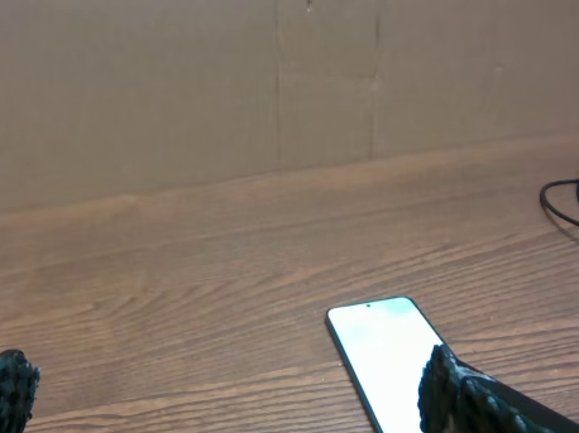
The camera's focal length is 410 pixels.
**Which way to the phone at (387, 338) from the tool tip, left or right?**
The answer is right.

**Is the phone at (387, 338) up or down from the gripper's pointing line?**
Move the gripper down.

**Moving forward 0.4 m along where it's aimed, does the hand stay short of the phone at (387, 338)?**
nope

